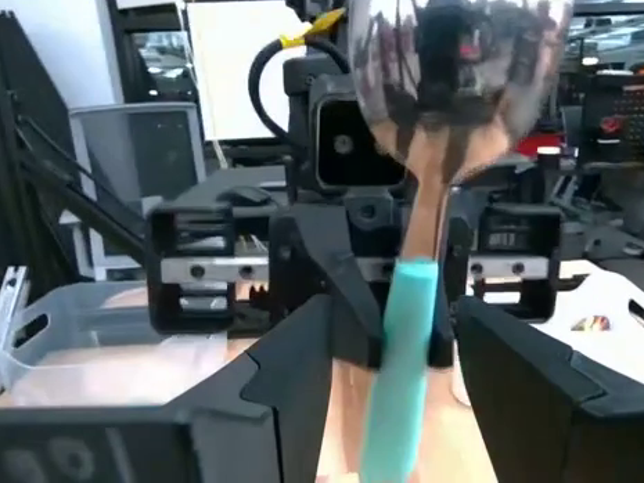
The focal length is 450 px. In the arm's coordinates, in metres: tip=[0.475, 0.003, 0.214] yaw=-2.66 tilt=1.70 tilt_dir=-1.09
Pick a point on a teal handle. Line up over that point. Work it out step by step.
Teal handle: pixel (396, 402)
Where the gripper would land: (401, 309)
Gap right in the picture ≈ 0.000 m
Gap up in the picture ≈ 0.010 m (measured in the arm's xy plane; from this camera angle, the point appears below the landing spot)
Picture right, in the arm's axes = (cos(yaw), sin(yaw)) = (cos(-2.66), sin(-2.66)) = (-0.886, -0.463)
Picture up, in the arm's axes = (-sin(yaw), cos(yaw)) = (0.463, -0.886)
Move = gap right × picture right + gap up × picture up = 0.000 × (-0.886, -0.463) + 0.010 × (0.463, -0.886) = (0.005, -0.009) m
Goal = tip + move = (0.475, 0.003) + (0.005, -0.009) = (0.480, -0.006) m
Distance to move = √(0.005² + (-0.009)²) = 0.010 m
Lined up already (within 0.02 m)? 0.010 < 0.02, so yes
